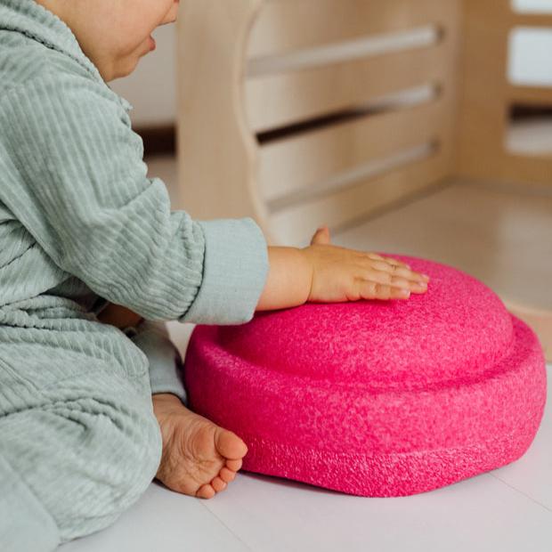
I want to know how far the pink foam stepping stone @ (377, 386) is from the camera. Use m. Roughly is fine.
1.08 m, roughly.
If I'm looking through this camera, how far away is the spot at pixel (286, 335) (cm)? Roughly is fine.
111 cm from the camera.
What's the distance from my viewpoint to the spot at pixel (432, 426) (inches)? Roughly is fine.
That's 42 in.
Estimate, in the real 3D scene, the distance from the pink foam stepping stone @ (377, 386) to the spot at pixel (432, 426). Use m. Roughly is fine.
Roughly 0.05 m in a straight line.
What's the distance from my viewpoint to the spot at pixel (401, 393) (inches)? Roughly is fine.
Estimated at 42 in.
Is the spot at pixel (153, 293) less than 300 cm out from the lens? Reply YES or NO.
YES.
